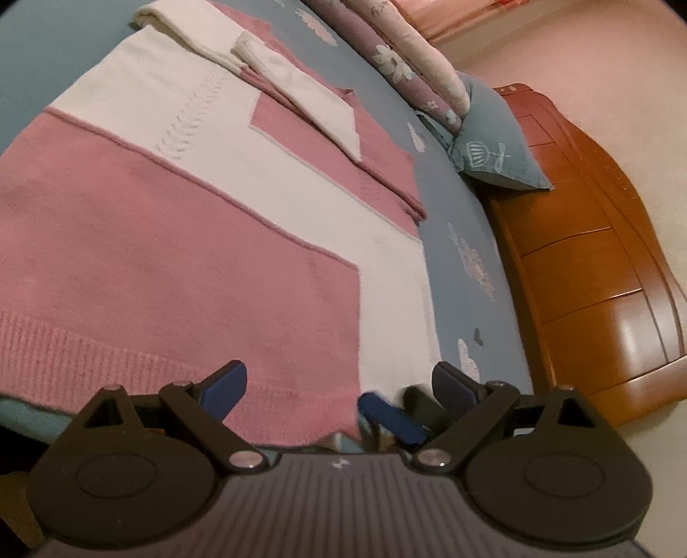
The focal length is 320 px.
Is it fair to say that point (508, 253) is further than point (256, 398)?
Yes

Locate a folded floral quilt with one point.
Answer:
(396, 59)

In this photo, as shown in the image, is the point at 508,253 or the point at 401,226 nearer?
the point at 401,226

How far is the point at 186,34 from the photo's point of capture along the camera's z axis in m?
0.214

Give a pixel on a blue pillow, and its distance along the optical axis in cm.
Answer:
[494,146], 96.7 cm

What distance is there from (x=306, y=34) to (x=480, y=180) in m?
0.914

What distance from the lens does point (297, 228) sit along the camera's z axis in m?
0.259

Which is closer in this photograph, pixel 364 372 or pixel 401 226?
pixel 364 372

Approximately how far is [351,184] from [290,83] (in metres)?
0.155

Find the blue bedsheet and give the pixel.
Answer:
(468, 241)

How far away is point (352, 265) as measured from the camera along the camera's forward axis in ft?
0.968

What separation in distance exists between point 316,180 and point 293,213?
69 mm

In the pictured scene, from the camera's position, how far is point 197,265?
176 millimetres

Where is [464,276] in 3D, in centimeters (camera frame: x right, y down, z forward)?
(24.6, -2.6, 59.7)

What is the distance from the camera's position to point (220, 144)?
22.3 centimetres

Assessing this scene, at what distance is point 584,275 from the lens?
2.614ft

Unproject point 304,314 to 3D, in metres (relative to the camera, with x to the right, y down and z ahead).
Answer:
(-0.025, 0.018, 0.229)

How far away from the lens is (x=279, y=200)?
0.832ft

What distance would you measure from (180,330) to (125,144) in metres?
0.126

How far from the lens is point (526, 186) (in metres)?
1.002
